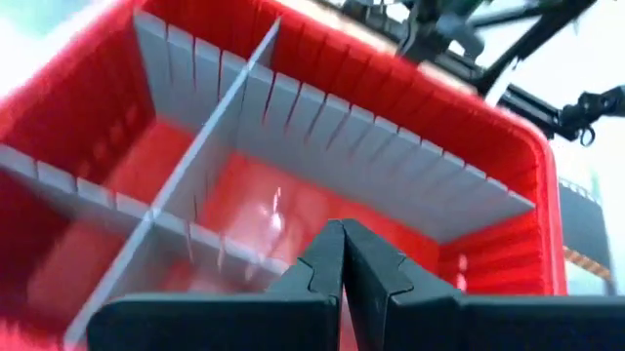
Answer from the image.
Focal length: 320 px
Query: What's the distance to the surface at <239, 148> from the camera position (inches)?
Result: 19.9 inches.
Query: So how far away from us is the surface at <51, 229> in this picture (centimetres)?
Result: I'd estimate 36.5 centimetres.
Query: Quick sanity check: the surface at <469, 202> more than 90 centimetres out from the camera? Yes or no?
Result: no
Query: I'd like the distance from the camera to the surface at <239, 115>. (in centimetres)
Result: That's 43.3 centimetres.
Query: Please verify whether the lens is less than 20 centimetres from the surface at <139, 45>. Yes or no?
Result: no
